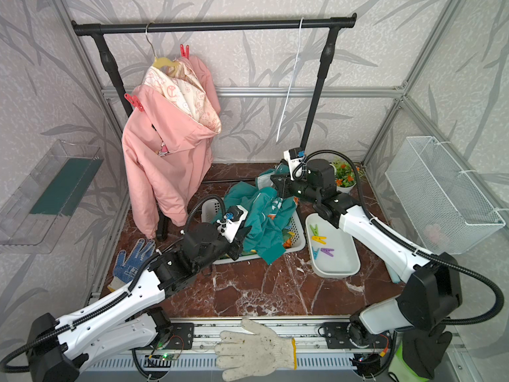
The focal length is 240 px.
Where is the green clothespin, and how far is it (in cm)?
(315, 230), 97.6 cm
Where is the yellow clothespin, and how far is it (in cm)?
(315, 238), 95.2 cm
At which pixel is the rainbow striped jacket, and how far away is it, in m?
(287, 235), 0.880 m
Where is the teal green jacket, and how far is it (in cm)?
(264, 208), 72.7 cm
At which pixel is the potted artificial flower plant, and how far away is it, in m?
(346, 175), 0.983 m
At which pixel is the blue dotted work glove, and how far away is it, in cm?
(124, 268), 88.9 cm
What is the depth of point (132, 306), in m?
0.467
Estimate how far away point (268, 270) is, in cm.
88.8
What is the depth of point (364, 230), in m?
0.524
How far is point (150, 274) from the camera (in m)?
0.509
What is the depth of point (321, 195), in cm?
61.5
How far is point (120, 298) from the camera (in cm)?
46.1
